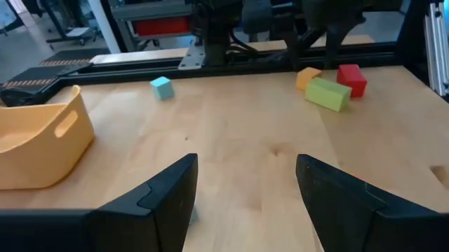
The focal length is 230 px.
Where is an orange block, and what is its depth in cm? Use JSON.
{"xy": [311, 73], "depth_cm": 38.7}
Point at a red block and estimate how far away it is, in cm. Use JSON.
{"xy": [351, 79], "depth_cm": 36.1}
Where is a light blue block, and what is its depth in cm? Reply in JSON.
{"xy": [161, 84], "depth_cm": 41.3}
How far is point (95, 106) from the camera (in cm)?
43.7
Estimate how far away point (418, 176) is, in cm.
24.5
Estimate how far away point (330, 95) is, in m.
0.343
